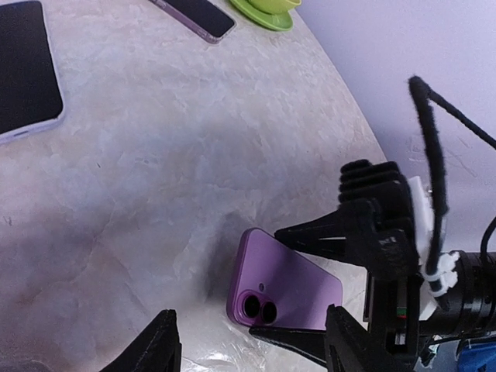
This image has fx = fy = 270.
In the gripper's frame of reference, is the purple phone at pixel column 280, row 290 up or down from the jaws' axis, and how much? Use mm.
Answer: 62 down
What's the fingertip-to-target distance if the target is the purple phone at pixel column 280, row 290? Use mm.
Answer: 98
